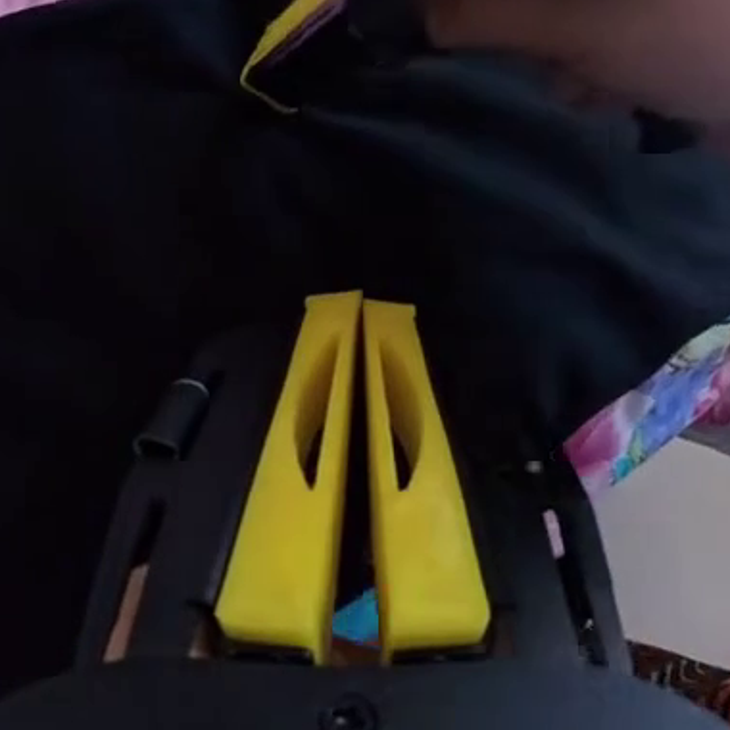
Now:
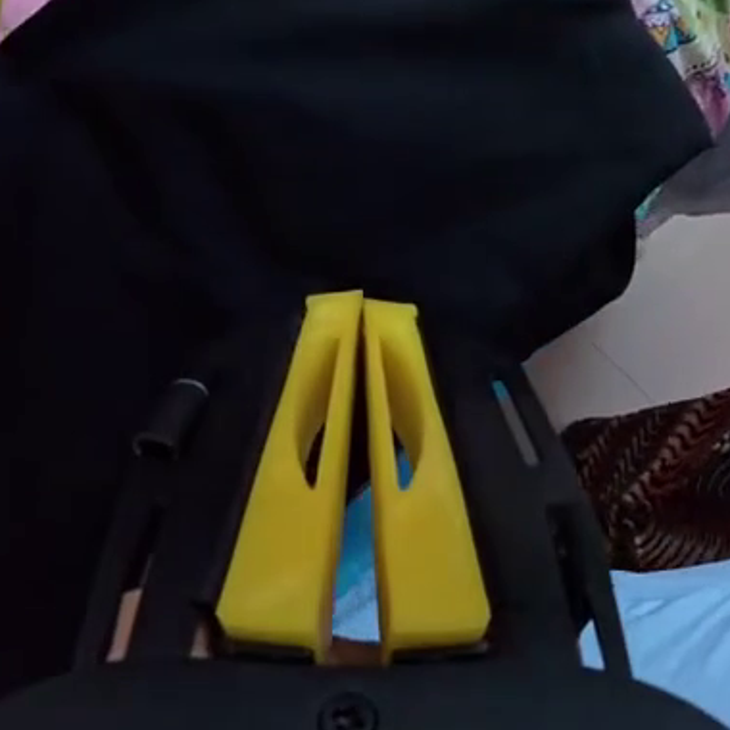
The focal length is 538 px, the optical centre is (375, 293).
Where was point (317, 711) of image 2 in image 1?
on the gripper
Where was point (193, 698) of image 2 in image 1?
on the gripper
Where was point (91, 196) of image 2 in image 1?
[36, 307]
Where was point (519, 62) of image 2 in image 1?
[576, 328]
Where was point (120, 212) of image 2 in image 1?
[61, 342]
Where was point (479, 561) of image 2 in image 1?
on the gripper
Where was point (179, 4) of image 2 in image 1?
[220, 94]
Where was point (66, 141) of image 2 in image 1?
[33, 220]
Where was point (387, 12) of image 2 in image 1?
[452, 209]
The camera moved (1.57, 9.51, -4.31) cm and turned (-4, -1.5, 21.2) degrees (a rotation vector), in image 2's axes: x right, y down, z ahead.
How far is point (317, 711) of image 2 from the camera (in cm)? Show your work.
Same point in image 1: it moves with the camera, so can't triangulate
Depth ≈ 4.6 cm
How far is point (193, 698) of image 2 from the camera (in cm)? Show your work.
Same point in image 1: it moves with the camera, so can't triangulate
Depth ≈ 4.6 cm
